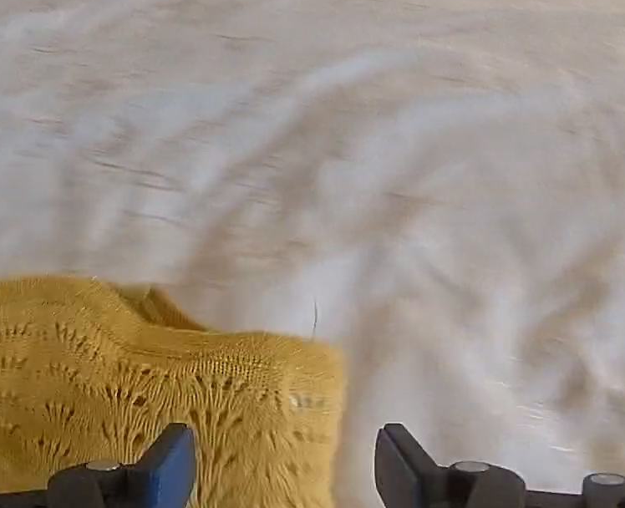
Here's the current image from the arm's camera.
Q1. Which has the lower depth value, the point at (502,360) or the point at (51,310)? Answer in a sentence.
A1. Measured from the camera, the closer of the point at (502,360) and the point at (51,310) is the point at (51,310).

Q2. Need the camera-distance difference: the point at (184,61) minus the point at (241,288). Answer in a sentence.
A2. The additional distance from the camera to the point at (184,61), beyond the point at (241,288), is 0.177 meters.

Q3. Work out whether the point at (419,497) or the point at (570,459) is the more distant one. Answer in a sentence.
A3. Comparing the point at (419,497) with the point at (570,459), the object at greater depth is the point at (570,459).

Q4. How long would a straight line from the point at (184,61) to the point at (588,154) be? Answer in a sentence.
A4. Going straight from the point at (184,61) to the point at (588,154) covers 0.324 meters.

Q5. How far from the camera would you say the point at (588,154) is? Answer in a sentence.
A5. The camera sees the point at (588,154) at a depth of 0.351 meters.

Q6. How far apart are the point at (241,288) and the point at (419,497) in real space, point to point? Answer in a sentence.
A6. The distance of the point at (241,288) from the point at (419,497) is about 0.229 meters.

